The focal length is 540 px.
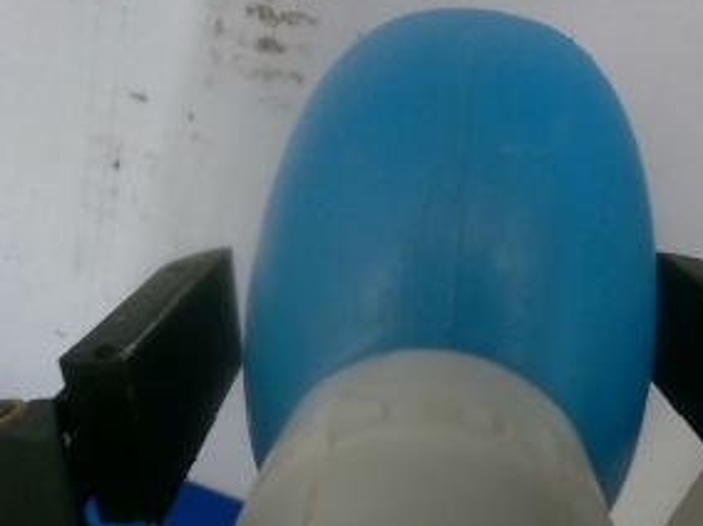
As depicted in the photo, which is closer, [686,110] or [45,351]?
[686,110]

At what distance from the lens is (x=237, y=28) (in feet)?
0.70

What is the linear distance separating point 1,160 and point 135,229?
6.7 centimetres

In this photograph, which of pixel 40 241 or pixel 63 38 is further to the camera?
pixel 40 241

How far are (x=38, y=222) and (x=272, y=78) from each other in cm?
13.2

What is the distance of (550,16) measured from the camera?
0.626 feet

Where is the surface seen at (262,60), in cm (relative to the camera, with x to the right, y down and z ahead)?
(-3.5, -8.0, 21.6)

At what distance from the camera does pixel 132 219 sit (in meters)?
0.25

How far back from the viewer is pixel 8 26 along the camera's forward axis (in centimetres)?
23.1

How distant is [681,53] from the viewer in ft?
0.61

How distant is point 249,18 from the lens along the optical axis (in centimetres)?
21.1

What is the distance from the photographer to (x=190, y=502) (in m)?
0.28

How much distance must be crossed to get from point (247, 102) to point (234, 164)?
2.6 cm

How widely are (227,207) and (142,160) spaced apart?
1.63 inches

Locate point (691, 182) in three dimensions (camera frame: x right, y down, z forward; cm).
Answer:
(13.1, -3.1, 19.9)

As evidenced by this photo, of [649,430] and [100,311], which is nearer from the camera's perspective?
[649,430]

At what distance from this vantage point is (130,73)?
227mm

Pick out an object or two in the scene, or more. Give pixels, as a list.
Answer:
- white cap [426,460]
